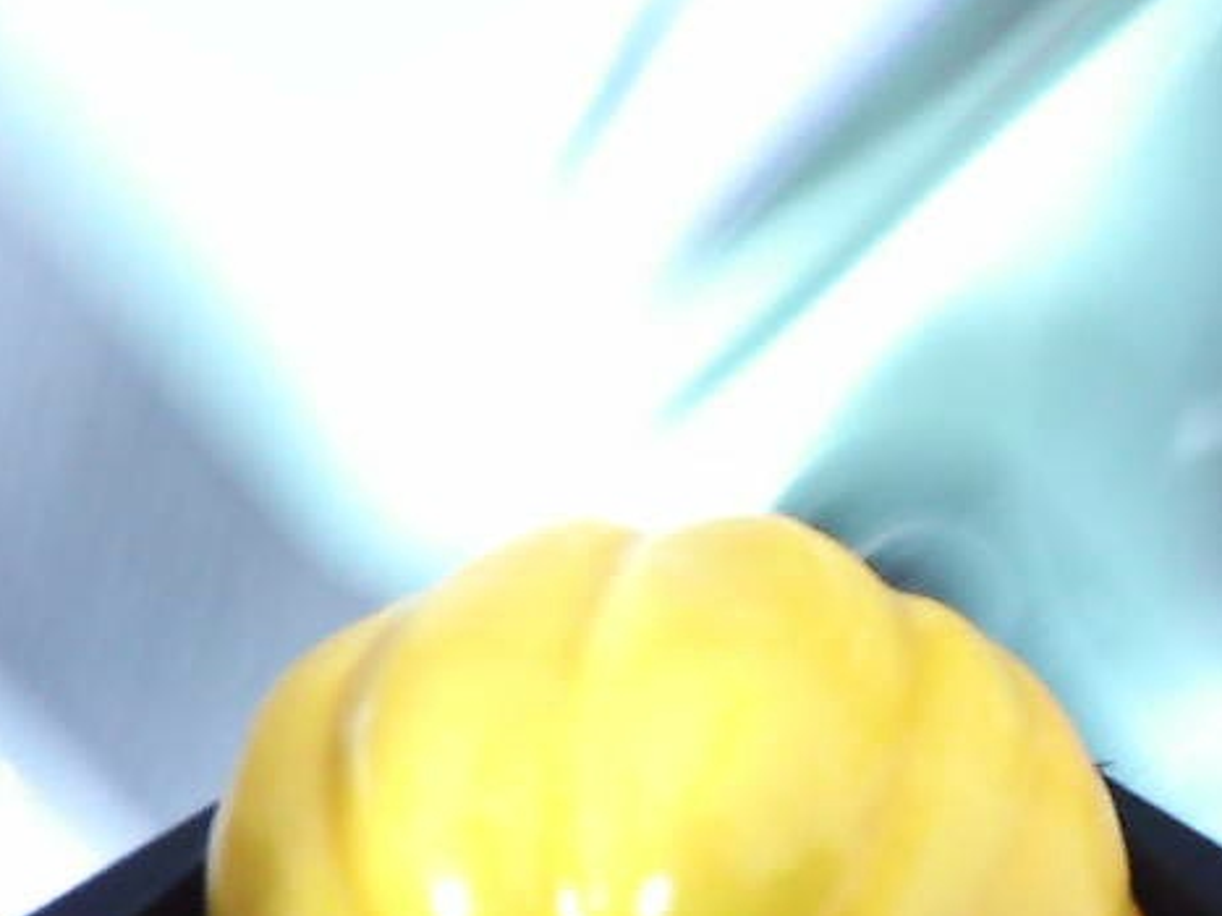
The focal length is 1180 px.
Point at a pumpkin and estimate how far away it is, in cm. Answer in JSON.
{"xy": [689, 864], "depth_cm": 7.9}
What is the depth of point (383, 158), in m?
0.170
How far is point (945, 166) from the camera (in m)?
0.195
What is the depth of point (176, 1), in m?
0.168
